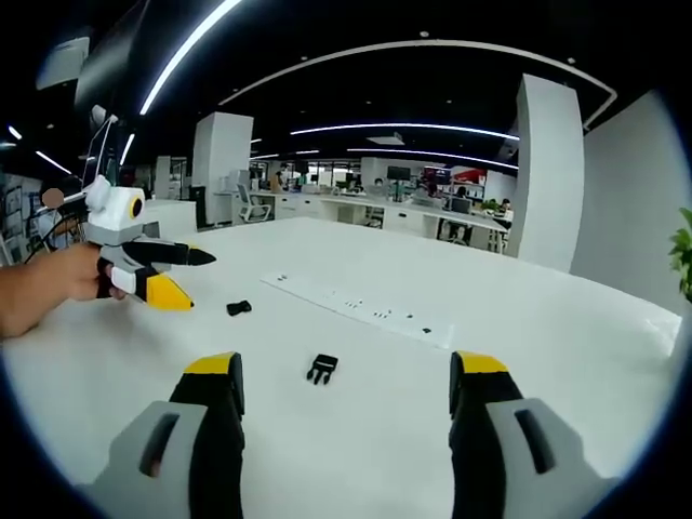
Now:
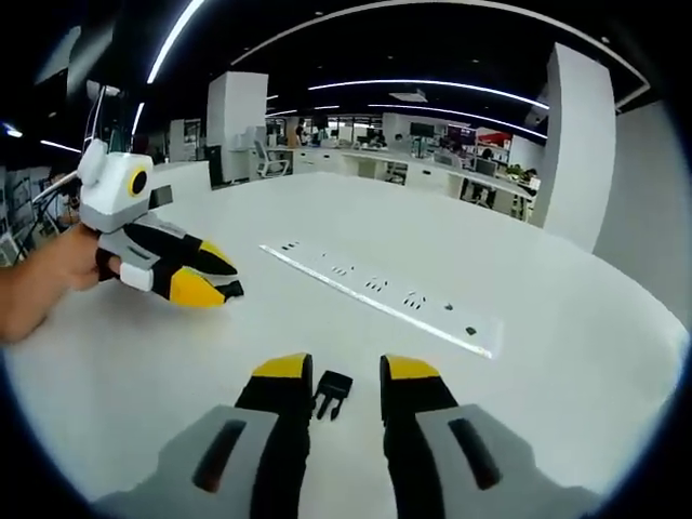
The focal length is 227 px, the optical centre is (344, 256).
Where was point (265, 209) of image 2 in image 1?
[258, 249]
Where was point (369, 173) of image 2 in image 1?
[348, 218]
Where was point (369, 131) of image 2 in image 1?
[348, 176]
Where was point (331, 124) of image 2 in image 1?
[311, 169]
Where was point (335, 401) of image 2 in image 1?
[325, 373]
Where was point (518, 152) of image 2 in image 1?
[493, 188]
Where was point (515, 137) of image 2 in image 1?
[489, 173]
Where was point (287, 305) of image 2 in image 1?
[285, 317]
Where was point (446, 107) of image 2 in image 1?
[421, 149]
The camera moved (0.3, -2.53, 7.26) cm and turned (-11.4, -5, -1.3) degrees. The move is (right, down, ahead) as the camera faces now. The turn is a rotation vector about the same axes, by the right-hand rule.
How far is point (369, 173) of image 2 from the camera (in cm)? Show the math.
In image 1: (348, 218)
Lens distortion: small
Corrected for the turn = (348, 218) rotated by (11.4, 5, 1.3) degrees = (370, 169)
Disparity in y = 169 - 173 = -4 px, too small to triangulate
Depth ≈ 291.2 cm
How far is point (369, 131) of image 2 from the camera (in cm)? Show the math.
In image 1: (348, 176)
Lens distortion: too large to triangulate
Depth ≈ 433.4 cm
